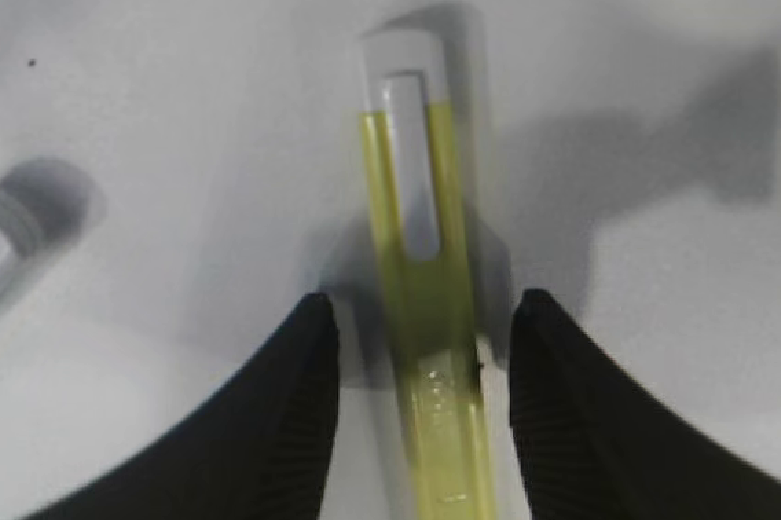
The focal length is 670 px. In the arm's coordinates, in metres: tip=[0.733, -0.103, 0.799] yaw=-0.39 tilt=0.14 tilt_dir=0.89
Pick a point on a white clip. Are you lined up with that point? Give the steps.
White clip: pixel (422, 182)
Spot straight below the gripper: (420, 310)
Error right in the picture ~ 0.000 m
Error up in the picture ~ 0.027 m
Picture right, in the arm's axes = (cos(yaw), sin(yaw)) = (cos(-0.39), sin(-0.39)) = (0.925, -0.380)
Picture up, in the arm's axes = (-sin(yaw), cos(yaw)) = (0.380, 0.925)
Move = error right * picture right + error up * picture up = 0.000 * (0.925, -0.380) + 0.027 * (0.380, 0.925) = (0.010, 0.025) m
Target = tip + move = (0.733, -0.103) + (0.010, 0.025) = (0.743, -0.078) m
Length of the move = sqrt(0.010**2 + 0.025**2) = 0.027 m
Lined up (within 0.02 m)? 0.027 >= 0.02, so no
